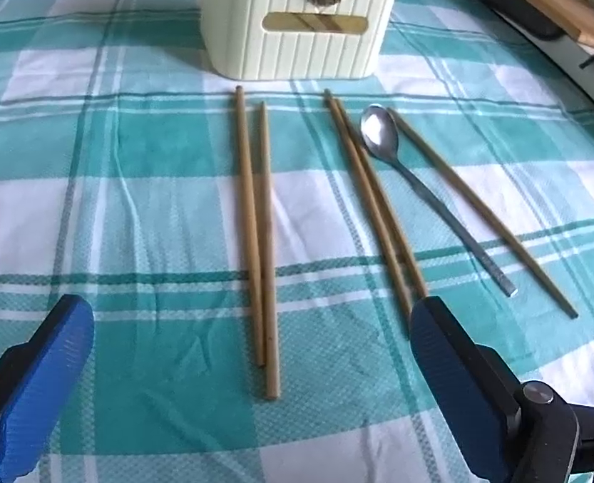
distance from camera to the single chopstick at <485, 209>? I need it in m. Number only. 0.312
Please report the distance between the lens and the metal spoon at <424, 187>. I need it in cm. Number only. 31.6
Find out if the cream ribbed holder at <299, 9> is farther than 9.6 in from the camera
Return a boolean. True
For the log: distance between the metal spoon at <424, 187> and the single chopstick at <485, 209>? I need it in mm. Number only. 51
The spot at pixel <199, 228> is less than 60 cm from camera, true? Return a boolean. True
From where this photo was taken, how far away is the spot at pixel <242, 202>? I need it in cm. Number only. 27.6
